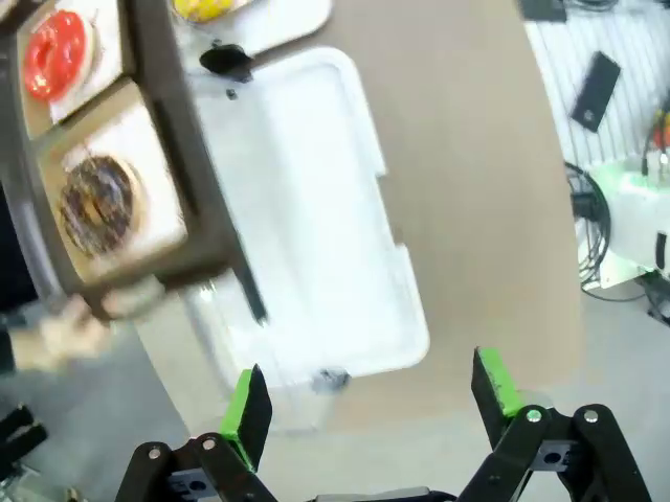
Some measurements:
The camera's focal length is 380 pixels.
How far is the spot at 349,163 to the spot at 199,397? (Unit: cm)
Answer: 43.6
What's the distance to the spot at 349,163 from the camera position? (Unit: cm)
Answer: 46.0
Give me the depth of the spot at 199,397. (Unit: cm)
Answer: 57.4
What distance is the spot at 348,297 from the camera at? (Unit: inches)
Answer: 19.8
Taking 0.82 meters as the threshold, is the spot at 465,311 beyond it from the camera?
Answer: Nope
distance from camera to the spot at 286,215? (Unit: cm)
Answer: 48.1
